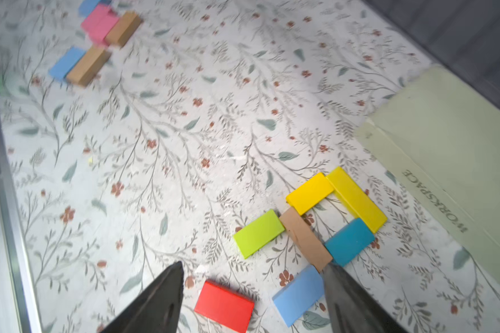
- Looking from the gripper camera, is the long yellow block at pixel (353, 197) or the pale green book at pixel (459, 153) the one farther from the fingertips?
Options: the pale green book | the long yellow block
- the pale green book
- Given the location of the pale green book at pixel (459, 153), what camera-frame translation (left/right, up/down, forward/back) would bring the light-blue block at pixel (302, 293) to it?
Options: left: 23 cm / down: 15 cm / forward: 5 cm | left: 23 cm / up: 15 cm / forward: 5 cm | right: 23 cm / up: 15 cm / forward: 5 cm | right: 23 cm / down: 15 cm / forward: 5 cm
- right: 23 cm / up: 15 cm / forward: 5 cm
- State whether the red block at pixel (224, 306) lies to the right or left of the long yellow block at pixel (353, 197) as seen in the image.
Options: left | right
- left
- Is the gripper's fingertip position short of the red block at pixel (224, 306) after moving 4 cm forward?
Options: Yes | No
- Yes
